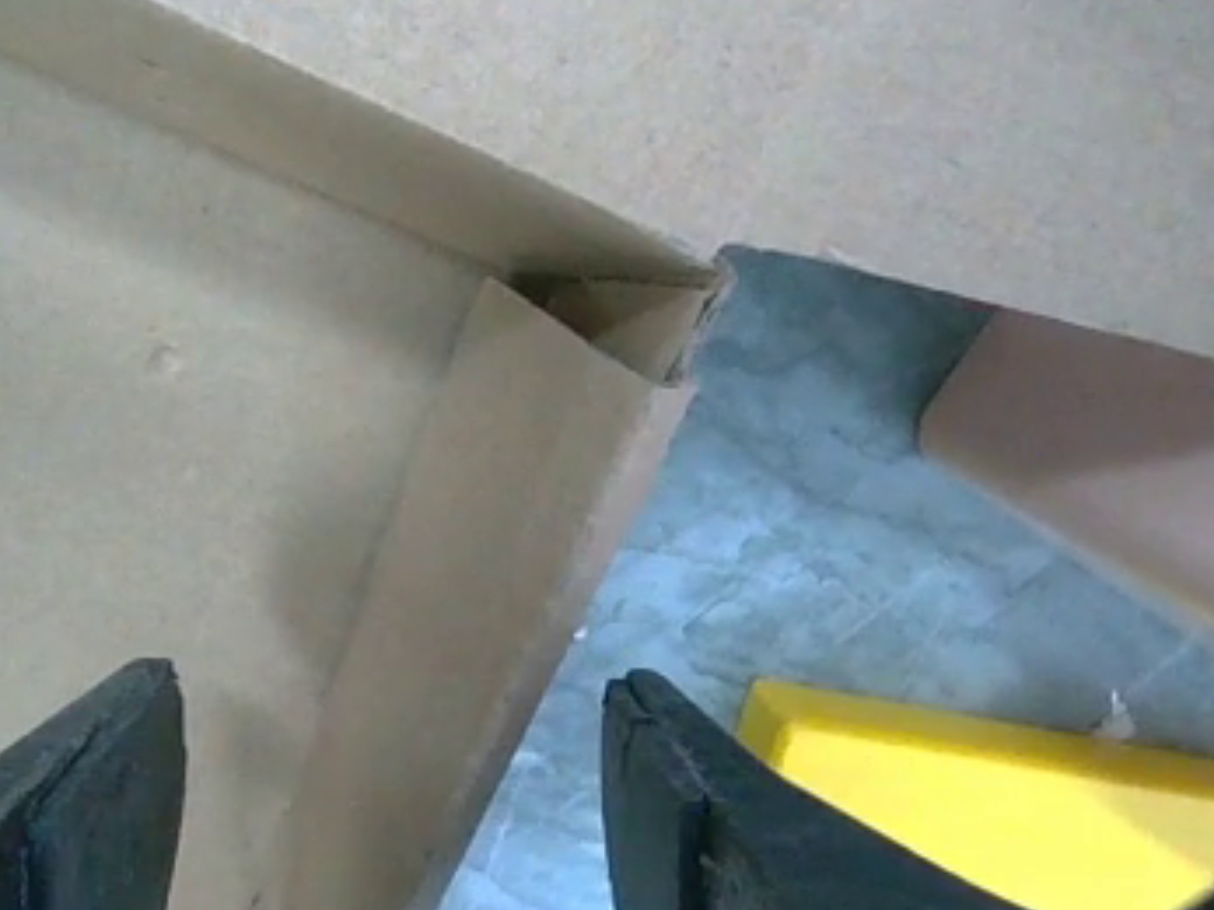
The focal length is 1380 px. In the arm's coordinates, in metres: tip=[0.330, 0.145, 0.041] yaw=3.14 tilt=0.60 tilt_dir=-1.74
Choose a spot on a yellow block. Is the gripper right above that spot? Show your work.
Yellow block: at (1033, 799)
Spot straight below the gripper: (417, 680)
Error right in the image: about 0.086 m
Error up in the image: about -0.030 m
Image right, in the arm's axes = (cos(yaw), sin(yaw)) = (cos(3.14), sin(3.14)) = (-1.000, 0.002)
Image up, in the arm's axes = (-sin(yaw), cos(yaw)) = (-0.002, -1.000)
Move = error right * image right + error up * image up = 0.086 * (-1.000, 0.002) + (-0.030) * (-0.002, -1.000) = (-0.086, 0.030) m
Target = tip + move = (0.330, 0.145) + (-0.086, 0.030) = (0.244, 0.175) m
Distance to move = sqrt((-0.086)^2 + 0.030^2) = 0.091 m
Lined up (within 0.02 m)? 0.091 >= 0.02, so no
